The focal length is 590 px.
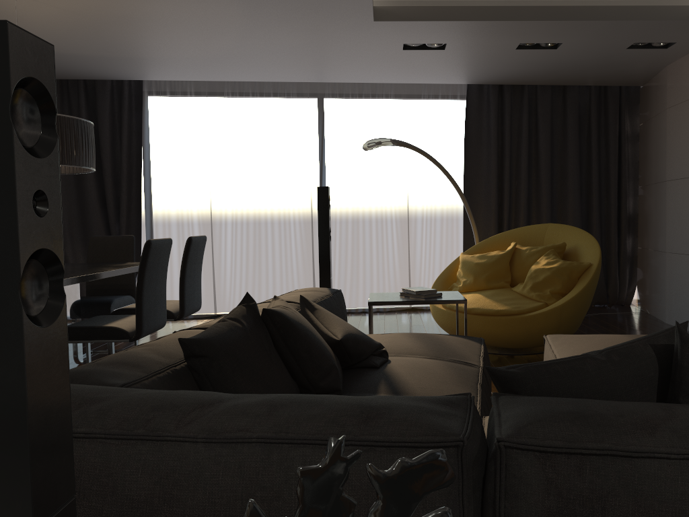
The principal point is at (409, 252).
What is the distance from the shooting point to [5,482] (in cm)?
68

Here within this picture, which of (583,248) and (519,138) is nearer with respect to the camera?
(583,248)

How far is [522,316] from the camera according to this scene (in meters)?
4.32

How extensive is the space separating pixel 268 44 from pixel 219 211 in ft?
7.67

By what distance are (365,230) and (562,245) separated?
259 centimetres

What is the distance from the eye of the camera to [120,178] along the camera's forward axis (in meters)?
6.19

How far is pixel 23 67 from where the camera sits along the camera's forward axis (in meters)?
0.68

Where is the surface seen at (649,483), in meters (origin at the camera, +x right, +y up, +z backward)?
(0.38, -0.37, -0.94)

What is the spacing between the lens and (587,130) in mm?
6758

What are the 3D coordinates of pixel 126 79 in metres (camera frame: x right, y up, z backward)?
(-2.82, 1.72, -5.91)

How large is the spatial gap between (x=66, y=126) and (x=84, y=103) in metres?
2.90

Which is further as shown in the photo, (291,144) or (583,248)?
(291,144)

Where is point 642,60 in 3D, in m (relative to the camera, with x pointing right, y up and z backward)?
(2.17, 1.79, -5.52)

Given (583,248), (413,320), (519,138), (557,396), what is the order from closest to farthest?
1. (557,396)
2. (583,248)
3. (413,320)
4. (519,138)

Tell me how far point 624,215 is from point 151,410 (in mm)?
6402

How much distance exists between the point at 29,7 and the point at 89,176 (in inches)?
98.7

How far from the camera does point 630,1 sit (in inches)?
177

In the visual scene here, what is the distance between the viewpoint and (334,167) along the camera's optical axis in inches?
263

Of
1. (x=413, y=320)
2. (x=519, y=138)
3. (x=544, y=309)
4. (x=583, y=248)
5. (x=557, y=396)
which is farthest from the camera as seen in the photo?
(x=519, y=138)

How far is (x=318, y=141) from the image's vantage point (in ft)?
21.8

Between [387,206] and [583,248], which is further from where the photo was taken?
[387,206]

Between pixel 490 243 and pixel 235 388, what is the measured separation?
4.10m

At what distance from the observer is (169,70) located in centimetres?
557
